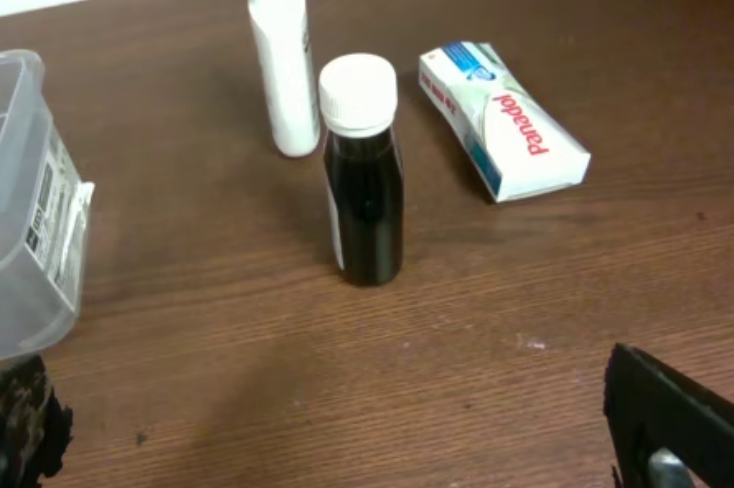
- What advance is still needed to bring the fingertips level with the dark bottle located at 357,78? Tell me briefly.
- Estimated 13.3cm.
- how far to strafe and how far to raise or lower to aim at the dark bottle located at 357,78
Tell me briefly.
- Roughly 1.8cm to the right and 2.5cm up.
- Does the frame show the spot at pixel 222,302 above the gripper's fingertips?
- Yes.
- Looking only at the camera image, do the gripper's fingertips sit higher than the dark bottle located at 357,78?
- No.
